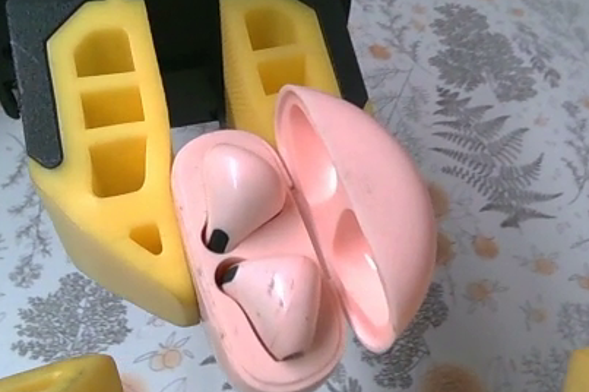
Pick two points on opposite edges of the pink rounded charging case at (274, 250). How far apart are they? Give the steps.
True size ≈ 4.0 cm
Edge pixels: (198, 293), (417, 173)
Size in pixels = √((417 − 198)² + (293 − 173)²) = 250 px
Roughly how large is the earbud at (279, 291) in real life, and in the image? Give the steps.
True size ≈ 1.5 cm
Edge pixels: (256, 261), (314, 337)
Size in pixels = √((314 − 256)² + (337 − 261)²) = 96 px
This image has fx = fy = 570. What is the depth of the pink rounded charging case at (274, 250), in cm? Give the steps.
Distance = focal length × true size / size in pixels = 570 × 4.0 / 250 = 9.1 cm
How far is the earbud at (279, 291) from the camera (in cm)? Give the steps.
Distance = focal length × true size / size in pixels = 570 × 1.5 / 96 = 8.9 cm
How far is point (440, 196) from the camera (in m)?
0.439
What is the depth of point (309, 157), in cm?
10.0
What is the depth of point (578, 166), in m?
0.488
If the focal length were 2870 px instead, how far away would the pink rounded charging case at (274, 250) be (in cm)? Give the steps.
Distance = focal length × true size / size in pixels = 2870 × 4.0 / 250 = 45.9 cm
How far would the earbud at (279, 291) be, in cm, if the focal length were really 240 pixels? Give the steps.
Distance = focal length × true size / size in pixels = 240 × 1.5 / 96 = 3.8 cm
